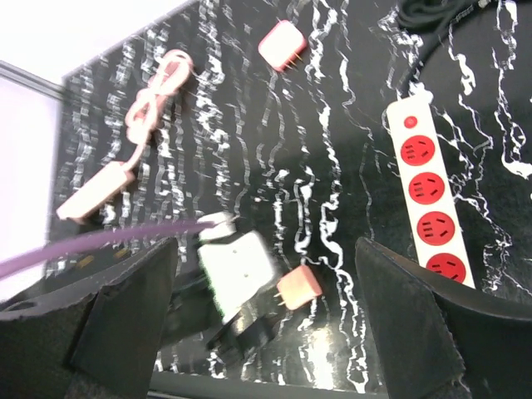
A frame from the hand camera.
Q1. Would a 20 cm advance of the TCP along its approach vector fall short of the white power strip at (436, 230)? Answer yes or no.
A1. no

Q2. What's the approach-axis offset to the small cube at (285, 41) from the fingertips in cm? Round it. Number only.
A2. 43

Q3. Sideways distance, fingertips to the white power strip at (436, 230) in cm? Round it.
A3. 18 right

Q4. My fingers vs the small cube at (285, 41): how far apart, left to right in cm? Round it.
A4. 3 right

